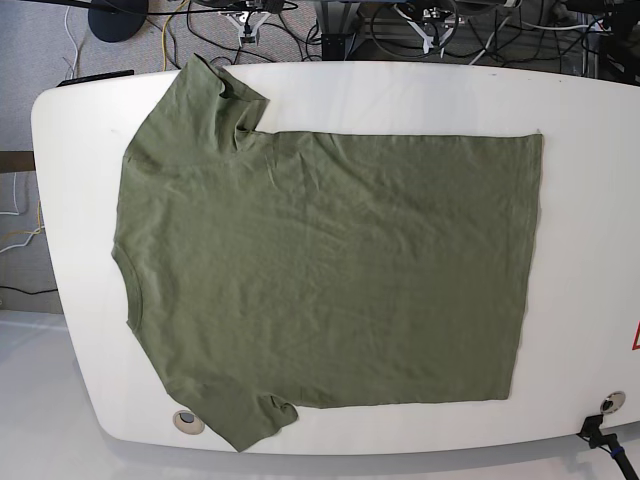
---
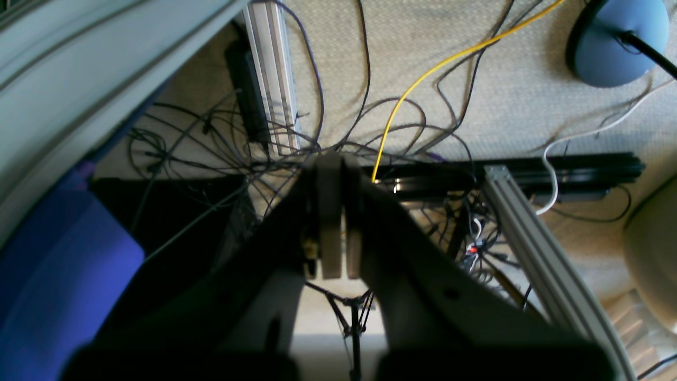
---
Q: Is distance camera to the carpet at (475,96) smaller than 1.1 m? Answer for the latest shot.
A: yes
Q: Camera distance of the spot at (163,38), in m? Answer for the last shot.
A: about 0.178 m
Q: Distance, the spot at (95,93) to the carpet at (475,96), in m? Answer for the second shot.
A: about 0.690 m
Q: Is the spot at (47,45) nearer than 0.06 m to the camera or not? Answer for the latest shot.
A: no
